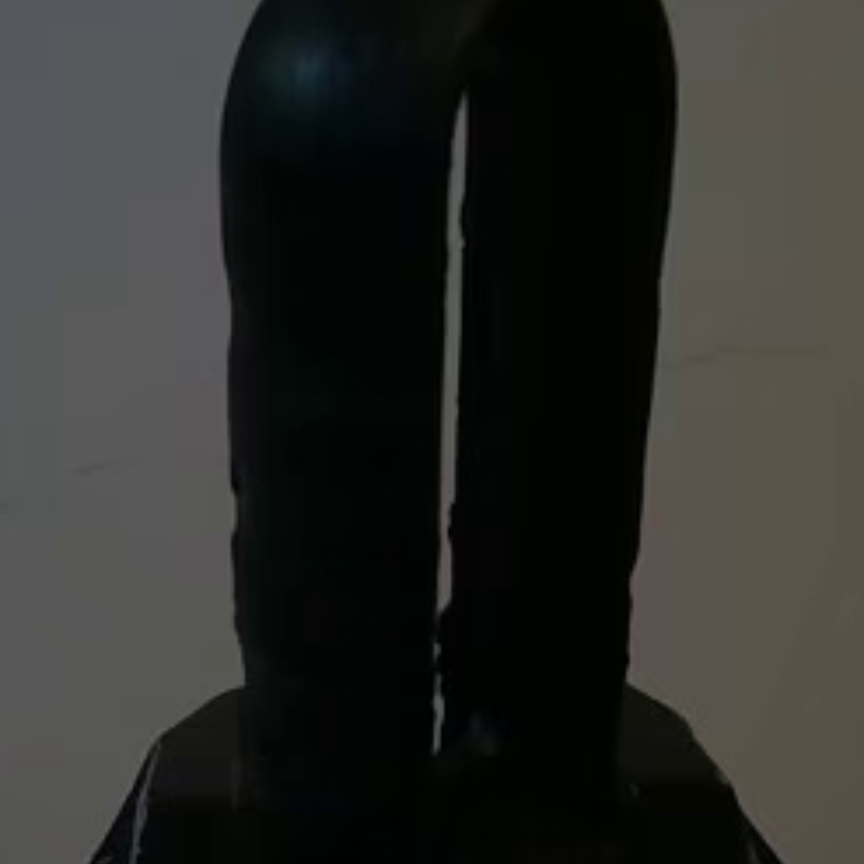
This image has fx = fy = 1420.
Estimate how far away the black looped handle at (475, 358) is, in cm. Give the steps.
Physical size ≈ 2.0 cm
Edge pixels: (232, 358), (652, 358)
Apparent size = 652 - 232 = 420 px
Depth = focal length × physical size / apparent size = 1420 × 2.0 / 420 = 6.8 cm
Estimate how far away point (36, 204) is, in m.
0.317
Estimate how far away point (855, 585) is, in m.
0.325
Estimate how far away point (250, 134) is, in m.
0.062
